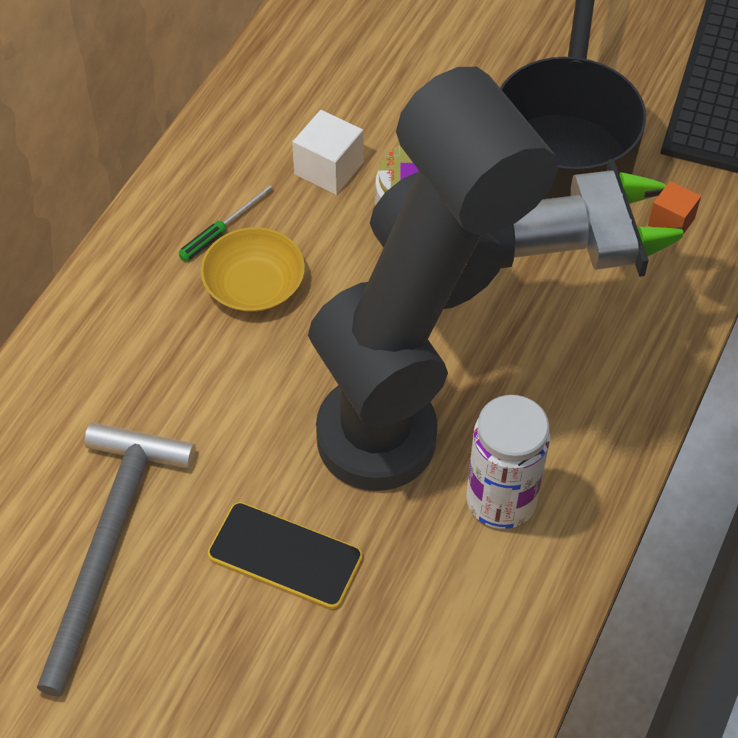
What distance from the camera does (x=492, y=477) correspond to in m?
1.368

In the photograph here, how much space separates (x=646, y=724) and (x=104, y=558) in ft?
3.824

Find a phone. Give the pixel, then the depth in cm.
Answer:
(285,555), 142.8 cm

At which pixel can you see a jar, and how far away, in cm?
(507,461), 134.2 cm

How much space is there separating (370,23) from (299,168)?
0.883 ft

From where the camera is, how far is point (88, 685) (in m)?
1.363

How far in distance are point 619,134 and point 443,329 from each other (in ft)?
1.131

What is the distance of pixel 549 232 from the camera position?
1.420 meters

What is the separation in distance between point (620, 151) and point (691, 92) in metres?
0.124

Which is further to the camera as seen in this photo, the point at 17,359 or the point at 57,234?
the point at 57,234

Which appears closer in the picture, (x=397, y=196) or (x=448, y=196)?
(x=448, y=196)

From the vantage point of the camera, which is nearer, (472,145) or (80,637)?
(472,145)

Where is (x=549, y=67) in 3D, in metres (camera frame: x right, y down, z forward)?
(0.209, -0.349, 1.686)

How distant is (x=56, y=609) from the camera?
55.34 inches

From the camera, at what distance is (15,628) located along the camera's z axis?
1395 mm

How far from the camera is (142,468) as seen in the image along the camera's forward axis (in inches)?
57.87

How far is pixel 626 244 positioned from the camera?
1412 millimetres

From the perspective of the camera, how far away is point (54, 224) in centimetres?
205.4

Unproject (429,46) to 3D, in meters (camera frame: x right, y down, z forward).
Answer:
(0.075, -0.403, 1.820)
